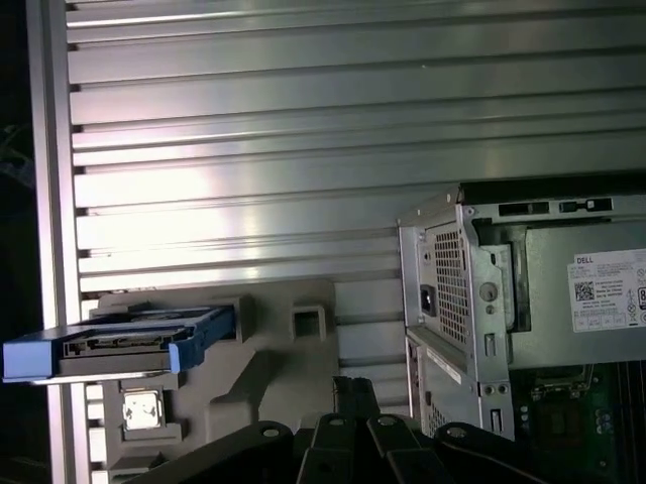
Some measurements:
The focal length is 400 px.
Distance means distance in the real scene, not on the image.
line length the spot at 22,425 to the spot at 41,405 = 79 millimetres
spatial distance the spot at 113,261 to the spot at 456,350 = 312 millimetres
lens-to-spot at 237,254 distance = 376 millimetres
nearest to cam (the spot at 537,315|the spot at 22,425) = The spot at 537,315
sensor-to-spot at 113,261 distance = 375 millimetres
